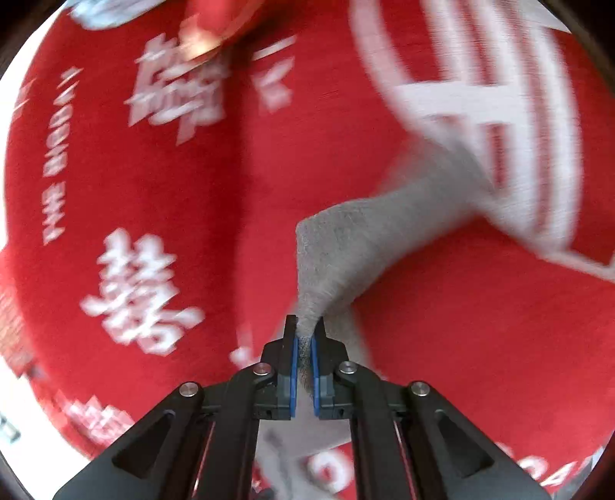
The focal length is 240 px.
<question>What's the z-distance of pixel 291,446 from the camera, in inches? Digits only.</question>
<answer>6.3</answer>
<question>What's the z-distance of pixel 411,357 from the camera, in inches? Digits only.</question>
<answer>6.1</answer>
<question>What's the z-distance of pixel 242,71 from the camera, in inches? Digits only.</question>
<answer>10.5</answer>
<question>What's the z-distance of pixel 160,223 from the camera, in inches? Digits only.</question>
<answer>11.4</answer>
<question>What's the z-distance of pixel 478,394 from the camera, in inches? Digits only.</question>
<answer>4.4</answer>
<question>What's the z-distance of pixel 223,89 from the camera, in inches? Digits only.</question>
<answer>10.5</answer>
